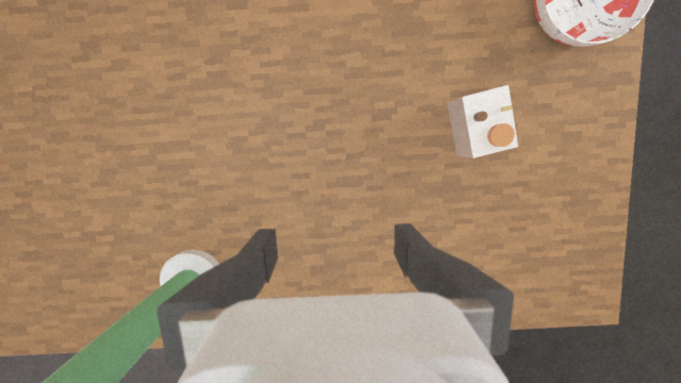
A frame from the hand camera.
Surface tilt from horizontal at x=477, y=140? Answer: 1°
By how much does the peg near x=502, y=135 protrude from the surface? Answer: 1 centimetre
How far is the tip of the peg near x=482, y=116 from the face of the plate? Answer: 1 centimetre
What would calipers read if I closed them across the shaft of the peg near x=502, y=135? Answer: 3 centimetres
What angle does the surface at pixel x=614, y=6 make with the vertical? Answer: 43°
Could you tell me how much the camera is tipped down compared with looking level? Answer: 81°
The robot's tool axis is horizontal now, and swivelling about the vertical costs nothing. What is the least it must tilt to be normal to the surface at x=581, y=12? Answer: 90°
